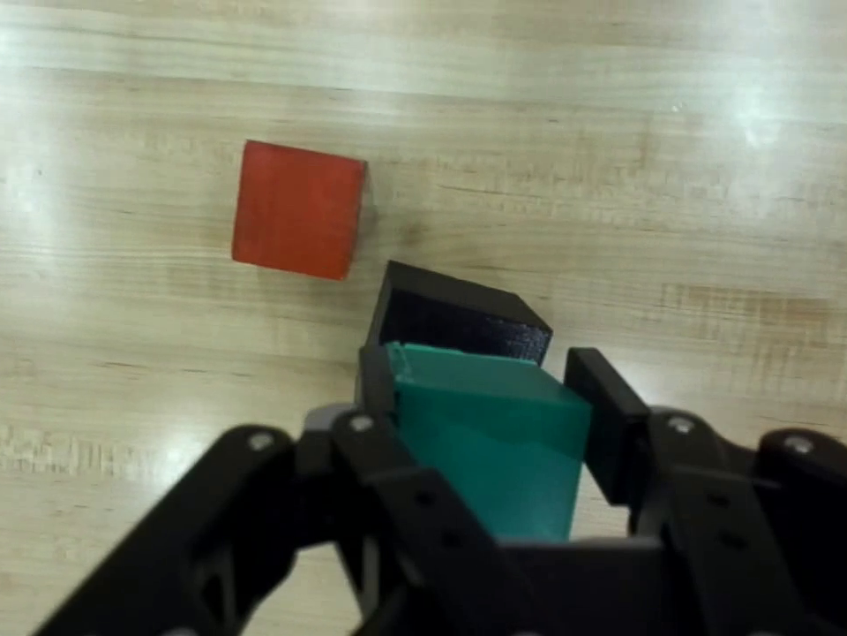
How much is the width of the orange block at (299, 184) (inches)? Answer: 1.9
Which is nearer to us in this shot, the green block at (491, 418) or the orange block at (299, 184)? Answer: green block
